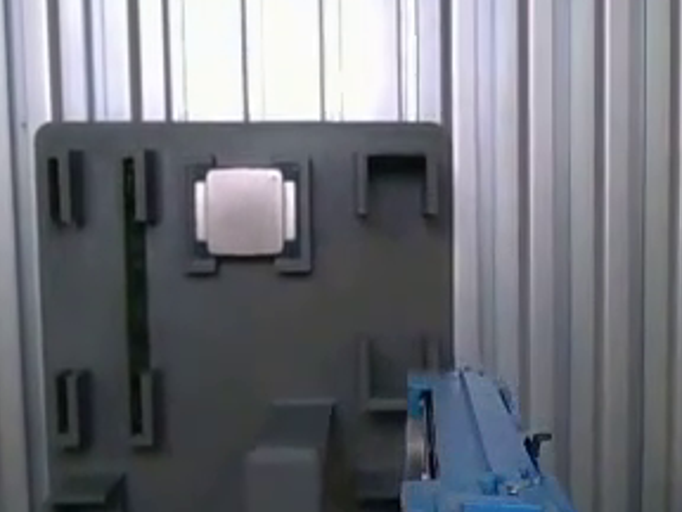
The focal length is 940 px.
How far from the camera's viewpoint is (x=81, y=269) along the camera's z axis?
47.7cm

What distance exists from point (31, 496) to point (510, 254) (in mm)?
277

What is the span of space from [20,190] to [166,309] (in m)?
0.10

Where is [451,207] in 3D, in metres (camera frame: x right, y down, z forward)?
(0.057, -0.024, 0.478)

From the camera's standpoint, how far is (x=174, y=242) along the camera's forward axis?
1.556 ft

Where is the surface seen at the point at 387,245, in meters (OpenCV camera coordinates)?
(0.024, -0.005, 0.474)

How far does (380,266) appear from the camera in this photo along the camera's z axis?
1.558 ft

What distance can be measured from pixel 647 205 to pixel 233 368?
0.756ft

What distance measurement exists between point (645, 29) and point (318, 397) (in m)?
0.25

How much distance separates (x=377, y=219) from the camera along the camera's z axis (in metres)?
0.47

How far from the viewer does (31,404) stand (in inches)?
19.13

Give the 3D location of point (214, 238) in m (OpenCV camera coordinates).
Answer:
(-0.061, -0.008, 0.463)

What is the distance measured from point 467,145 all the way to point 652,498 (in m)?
0.21

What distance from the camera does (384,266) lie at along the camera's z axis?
1.558ft

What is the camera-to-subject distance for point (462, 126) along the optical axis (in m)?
0.48

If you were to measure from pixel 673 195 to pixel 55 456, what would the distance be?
0.35m

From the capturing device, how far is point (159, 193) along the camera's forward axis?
1.551 ft

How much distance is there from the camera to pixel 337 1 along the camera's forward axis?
48.2 cm
